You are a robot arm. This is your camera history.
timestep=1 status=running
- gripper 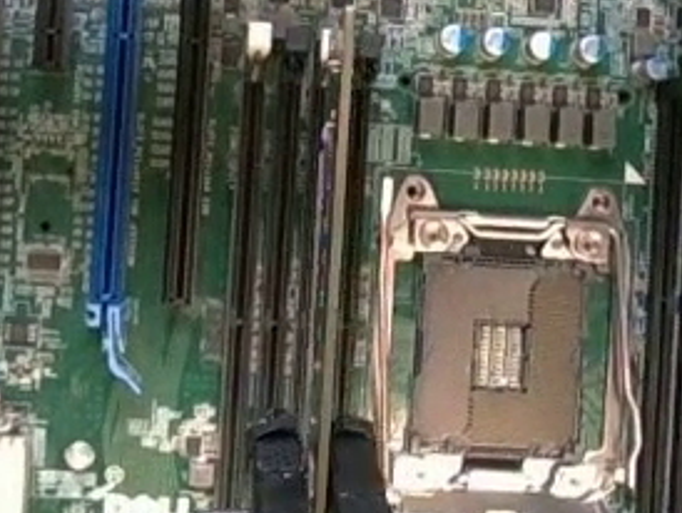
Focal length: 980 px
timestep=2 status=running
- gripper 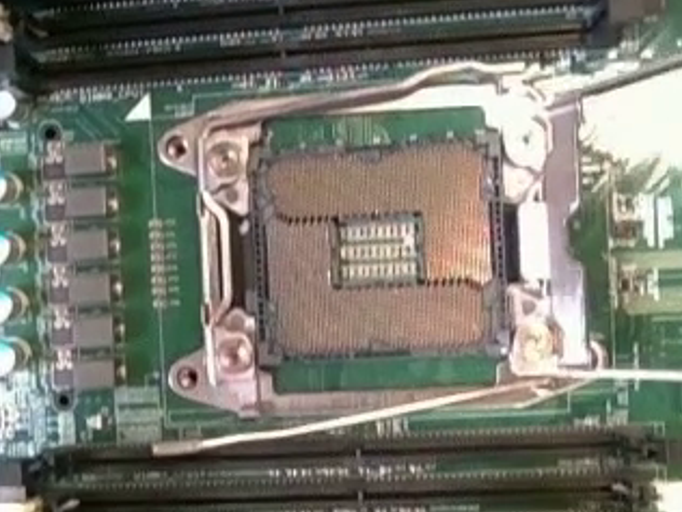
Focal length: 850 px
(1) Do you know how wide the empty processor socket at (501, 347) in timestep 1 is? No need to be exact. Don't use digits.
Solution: five centimetres
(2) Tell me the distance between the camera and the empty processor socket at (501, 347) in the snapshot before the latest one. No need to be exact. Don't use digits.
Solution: twenty-nine centimetres
